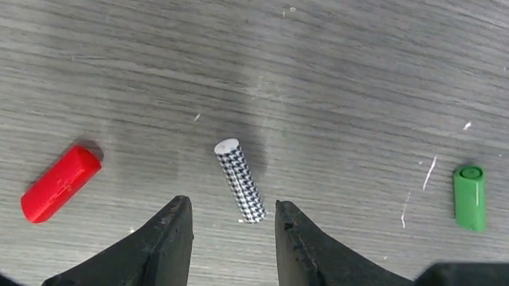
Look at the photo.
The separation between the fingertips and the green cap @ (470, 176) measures 106 mm.
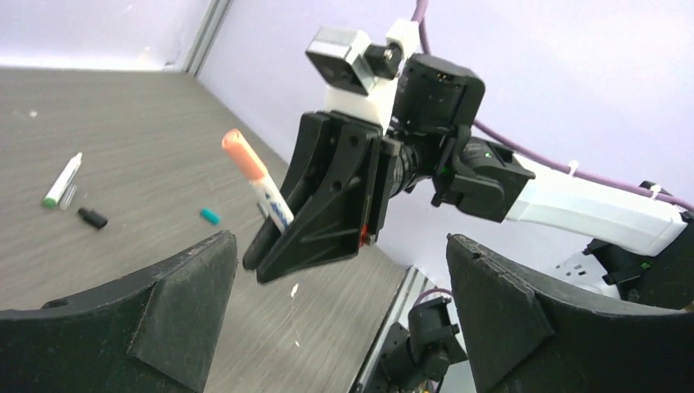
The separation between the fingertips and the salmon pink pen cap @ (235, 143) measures 79 mm.
